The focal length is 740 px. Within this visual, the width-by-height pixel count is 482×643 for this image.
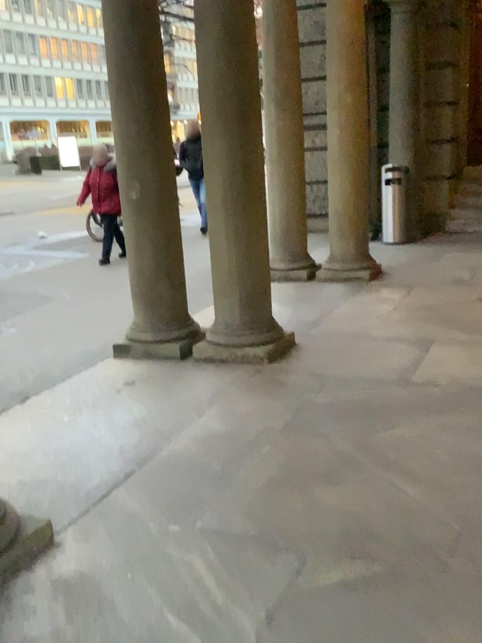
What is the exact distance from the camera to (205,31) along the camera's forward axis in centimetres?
477

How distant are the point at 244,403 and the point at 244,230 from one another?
4.17 ft

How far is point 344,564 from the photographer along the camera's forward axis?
256 cm

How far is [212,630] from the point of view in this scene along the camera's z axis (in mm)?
2248

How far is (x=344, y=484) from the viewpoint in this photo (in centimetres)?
318

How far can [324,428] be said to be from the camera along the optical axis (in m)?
3.83

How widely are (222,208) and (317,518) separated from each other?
260 centimetres

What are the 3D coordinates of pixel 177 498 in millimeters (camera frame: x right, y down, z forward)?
(-272, 763, 3158)

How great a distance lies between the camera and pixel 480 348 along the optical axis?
4896 mm

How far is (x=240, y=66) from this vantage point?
4.78 meters

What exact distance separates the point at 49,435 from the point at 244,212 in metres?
1.94

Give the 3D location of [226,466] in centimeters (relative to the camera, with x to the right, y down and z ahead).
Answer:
(-7, 68, 345)

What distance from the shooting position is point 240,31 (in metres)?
4.73

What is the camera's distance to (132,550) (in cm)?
275

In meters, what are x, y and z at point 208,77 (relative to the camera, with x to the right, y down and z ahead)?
(-0.21, -1.58, 4.85)
